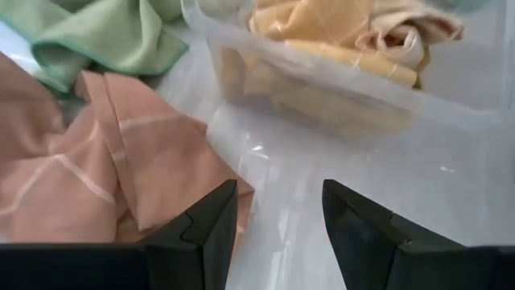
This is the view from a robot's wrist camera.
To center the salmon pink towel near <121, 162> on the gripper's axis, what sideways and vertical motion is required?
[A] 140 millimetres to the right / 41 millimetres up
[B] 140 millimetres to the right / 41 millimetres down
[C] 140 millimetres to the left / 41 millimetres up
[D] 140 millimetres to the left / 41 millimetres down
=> D
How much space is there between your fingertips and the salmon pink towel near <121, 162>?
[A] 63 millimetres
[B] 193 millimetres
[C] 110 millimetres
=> B
